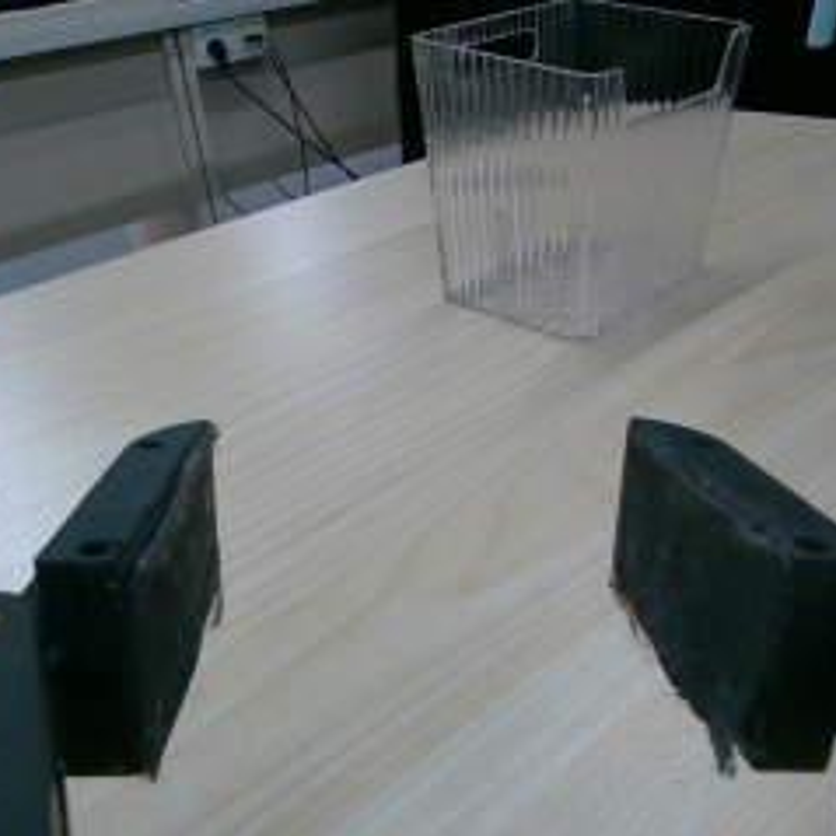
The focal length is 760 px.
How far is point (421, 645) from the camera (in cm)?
19.3
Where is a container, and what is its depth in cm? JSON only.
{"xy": [575, 92], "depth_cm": 25.7}
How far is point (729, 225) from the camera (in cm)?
40.3
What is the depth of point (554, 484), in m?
0.241
